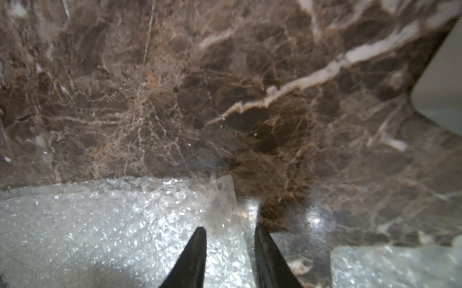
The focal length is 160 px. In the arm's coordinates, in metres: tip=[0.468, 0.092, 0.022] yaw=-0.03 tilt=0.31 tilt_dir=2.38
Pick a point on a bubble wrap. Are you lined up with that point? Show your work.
Bubble wrap: pixel (108, 235)
Spot straight below the gripper: (234, 225)
Gap right in the image ≈ -0.106 m
Gap up in the image ≈ -0.030 m
Image right, in the arm's axes = (cos(yaw), sin(yaw)) = (cos(-0.03), sin(-0.03)) = (1.000, -0.030)
Image up, in the arm's axes = (-sin(yaw), cos(yaw)) = (0.030, 1.000)
Move = gap right × image right + gap up × image up = -0.106 × (1.000, -0.030) + (-0.030) × (0.030, 1.000) = (-0.107, -0.027) m
New position = tip + move = (0.468, 0.092) + (-0.107, -0.027) = (0.361, 0.065) m
Length of the move = √((-0.107)² + (-0.027)²) = 0.110 m
Lined up (within 0.02 m)? 0.110 ≥ 0.02, so no
